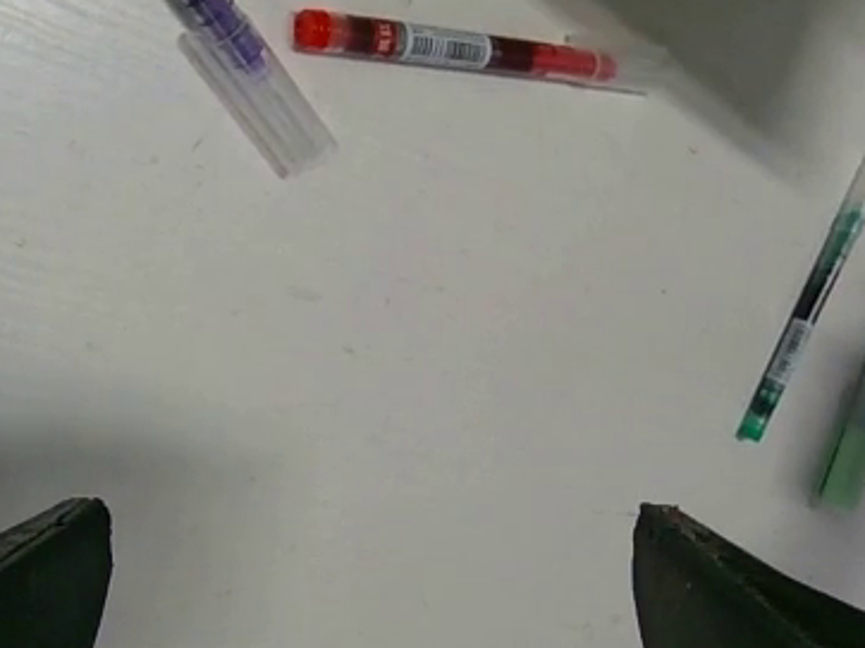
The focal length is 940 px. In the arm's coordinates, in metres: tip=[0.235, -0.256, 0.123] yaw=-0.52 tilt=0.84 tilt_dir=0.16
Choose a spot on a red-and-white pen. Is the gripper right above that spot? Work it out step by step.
Red-and-white pen: at (452, 46)
Where the gripper would land: (86, 355)
Error right in the image ≈ 0.105 m
Error up in the image ≈ 0.067 m
Image right, in the arm's axes = (cos(yaw), sin(yaw)) = (cos(-0.52), sin(-0.52)) = (0.868, -0.497)
Image up, in the arm's axes = (-sin(yaw), cos(yaw)) = (0.497, 0.868)
Move = error right * image right + error up * image up = 0.105 * (0.868, -0.497) + 0.067 * (0.497, 0.868) = (0.124, 0.006) m
New position = tip + move = (0.235, -0.256) + (0.124, 0.006) = (0.359, -0.250) m
Length of the move = sqrt(0.124^2 + 0.006^2) = 0.124 m
Lined up (within 0.02 m)? 0.124 >= 0.02, so no
